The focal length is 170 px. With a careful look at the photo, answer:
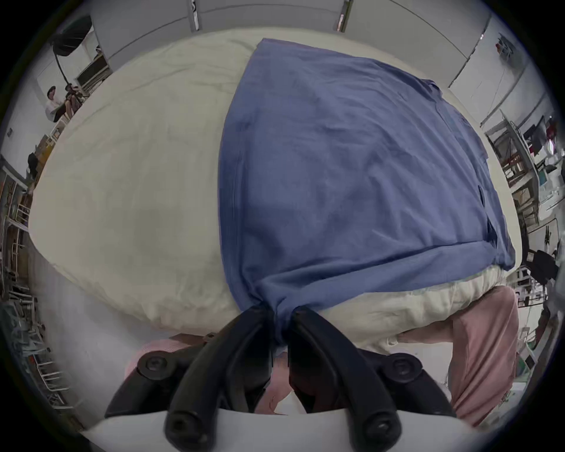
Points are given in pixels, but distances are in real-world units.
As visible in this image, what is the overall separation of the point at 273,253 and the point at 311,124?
133 millimetres

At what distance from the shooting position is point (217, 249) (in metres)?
0.119

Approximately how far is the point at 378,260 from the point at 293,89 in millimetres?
210

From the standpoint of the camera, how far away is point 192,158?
5.05 inches

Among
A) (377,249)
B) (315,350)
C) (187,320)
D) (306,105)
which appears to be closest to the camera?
(315,350)

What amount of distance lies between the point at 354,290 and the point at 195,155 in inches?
6.99

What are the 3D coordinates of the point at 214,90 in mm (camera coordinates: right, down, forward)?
(-86, -171, 152)

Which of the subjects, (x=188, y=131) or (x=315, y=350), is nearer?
(x=315, y=350)

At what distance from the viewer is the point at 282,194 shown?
5.11 inches

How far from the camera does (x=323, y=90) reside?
0.530 ft

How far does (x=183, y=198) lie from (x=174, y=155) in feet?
0.163

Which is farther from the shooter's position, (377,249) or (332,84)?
(332,84)

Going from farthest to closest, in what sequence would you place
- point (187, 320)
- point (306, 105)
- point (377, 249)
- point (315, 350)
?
point (306, 105) → point (377, 249) → point (187, 320) → point (315, 350)

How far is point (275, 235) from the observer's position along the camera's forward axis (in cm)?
12.3

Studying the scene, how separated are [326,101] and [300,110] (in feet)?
0.132

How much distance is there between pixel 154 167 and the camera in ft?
0.403

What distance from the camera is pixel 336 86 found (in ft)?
0.548

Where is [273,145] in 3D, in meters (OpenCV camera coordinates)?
(-0.009, -0.073, 0.139)

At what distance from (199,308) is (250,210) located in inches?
3.41

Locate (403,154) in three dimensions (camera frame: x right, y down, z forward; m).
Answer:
(0.144, -0.087, 0.155)

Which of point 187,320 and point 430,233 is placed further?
point 430,233

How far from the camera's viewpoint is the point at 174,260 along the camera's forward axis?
11.4cm

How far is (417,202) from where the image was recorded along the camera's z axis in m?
0.143
